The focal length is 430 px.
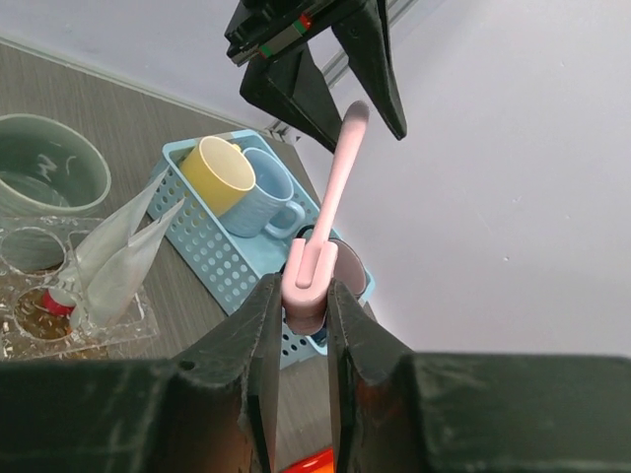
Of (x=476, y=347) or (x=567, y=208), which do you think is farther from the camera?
(x=476, y=347)

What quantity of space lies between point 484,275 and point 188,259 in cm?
44.6

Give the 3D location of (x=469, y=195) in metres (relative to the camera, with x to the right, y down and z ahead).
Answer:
(0.250, -0.066, 0.691)

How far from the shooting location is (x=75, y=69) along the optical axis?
570 millimetres

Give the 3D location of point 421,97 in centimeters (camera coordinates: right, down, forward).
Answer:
(18.8, -24.8, 75.8)

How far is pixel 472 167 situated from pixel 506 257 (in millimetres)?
155

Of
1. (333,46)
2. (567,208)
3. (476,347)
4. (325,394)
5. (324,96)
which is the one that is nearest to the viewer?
(324,96)

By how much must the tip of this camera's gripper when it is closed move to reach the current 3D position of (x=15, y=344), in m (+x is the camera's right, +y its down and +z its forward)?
(-0.171, 0.046, 0.095)

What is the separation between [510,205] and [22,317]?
2.058 feet

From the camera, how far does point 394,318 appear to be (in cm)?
75.2

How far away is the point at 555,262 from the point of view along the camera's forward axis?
60.7 centimetres

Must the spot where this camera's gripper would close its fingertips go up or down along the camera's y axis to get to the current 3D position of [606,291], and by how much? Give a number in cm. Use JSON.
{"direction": "down", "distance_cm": 5.6}

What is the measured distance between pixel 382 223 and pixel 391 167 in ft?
0.343

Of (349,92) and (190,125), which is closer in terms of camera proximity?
(190,125)

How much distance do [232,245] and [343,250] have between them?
0.648 ft

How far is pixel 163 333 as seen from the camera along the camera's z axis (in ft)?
1.425

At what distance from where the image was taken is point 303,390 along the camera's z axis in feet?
1.728

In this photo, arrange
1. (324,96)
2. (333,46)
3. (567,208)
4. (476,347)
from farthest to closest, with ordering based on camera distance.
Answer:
(333,46), (476,347), (567,208), (324,96)

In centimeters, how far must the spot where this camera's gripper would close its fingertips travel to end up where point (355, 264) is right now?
46.5

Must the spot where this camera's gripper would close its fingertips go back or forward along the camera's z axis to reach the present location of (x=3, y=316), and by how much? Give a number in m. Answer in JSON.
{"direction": "forward", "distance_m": 0.099}

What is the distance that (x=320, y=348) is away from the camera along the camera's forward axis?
0.462 meters

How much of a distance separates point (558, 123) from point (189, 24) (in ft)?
1.907

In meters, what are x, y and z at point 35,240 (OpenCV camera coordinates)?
(-0.190, 0.003, 0.285)

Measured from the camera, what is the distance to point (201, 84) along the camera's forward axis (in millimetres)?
781

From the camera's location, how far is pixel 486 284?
2.175ft

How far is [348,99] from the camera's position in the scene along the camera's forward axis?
85.2cm

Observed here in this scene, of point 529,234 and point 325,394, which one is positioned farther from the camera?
point 529,234
